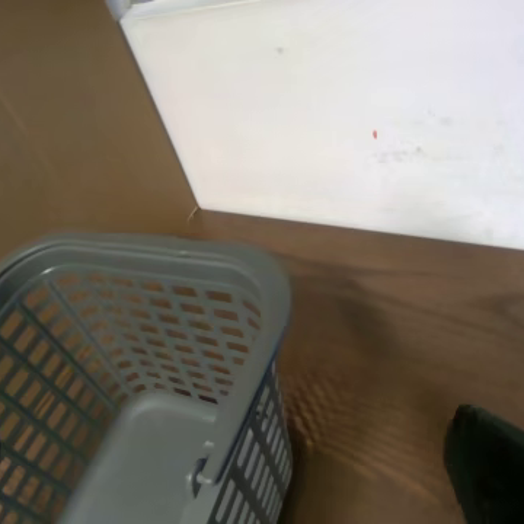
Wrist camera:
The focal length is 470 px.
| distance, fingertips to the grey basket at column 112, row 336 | 444 millimeters. |
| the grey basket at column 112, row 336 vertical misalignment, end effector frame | Down 231 millimeters. |
